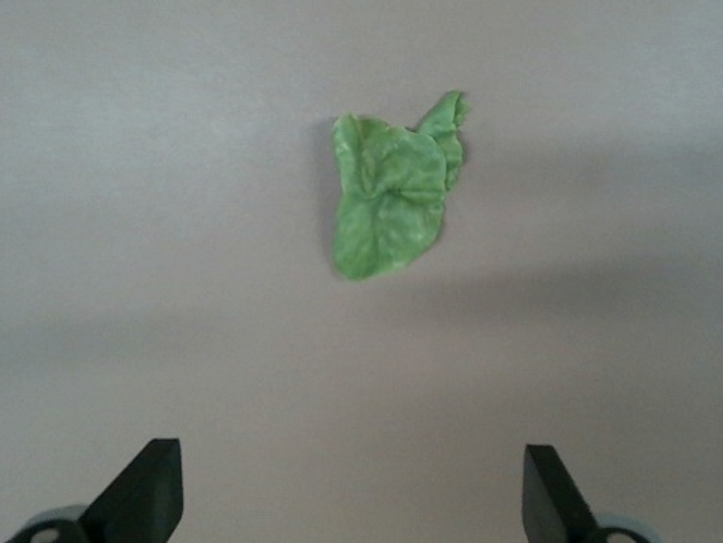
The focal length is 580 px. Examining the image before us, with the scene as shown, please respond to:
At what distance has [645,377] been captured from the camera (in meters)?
0.427

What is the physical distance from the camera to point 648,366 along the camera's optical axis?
42.5 centimetres

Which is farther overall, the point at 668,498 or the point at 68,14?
the point at 668,498

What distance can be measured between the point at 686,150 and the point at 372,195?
22.3 centimetres

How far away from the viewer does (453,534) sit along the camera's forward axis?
0.459m

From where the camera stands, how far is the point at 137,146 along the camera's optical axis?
410mm

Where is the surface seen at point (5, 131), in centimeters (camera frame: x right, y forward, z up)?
(-24.9, 41.3, 9.8)

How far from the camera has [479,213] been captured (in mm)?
406

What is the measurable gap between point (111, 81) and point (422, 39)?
215 millimetres

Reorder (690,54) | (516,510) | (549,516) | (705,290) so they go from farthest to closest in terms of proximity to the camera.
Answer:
1. (516,510)
2. (705,290)
3. (690,54)
4. (549,516)

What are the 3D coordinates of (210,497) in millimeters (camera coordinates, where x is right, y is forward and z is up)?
(-115, 455, -172)

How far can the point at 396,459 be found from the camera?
45.0 cm

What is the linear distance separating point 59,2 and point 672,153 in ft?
1.423

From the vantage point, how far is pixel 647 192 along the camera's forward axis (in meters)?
0.399

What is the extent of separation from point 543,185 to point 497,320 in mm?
103

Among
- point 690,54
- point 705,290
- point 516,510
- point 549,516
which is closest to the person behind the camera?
point 549,516

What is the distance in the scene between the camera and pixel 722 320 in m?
0.415

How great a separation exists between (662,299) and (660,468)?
13.6 cm

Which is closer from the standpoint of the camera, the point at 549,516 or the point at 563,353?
the point at 549,516

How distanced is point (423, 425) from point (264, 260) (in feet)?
0.565

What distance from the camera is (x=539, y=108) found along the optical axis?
0.391 meters

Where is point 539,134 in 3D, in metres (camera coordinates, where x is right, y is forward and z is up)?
(0.124, 0.395, 0.095)
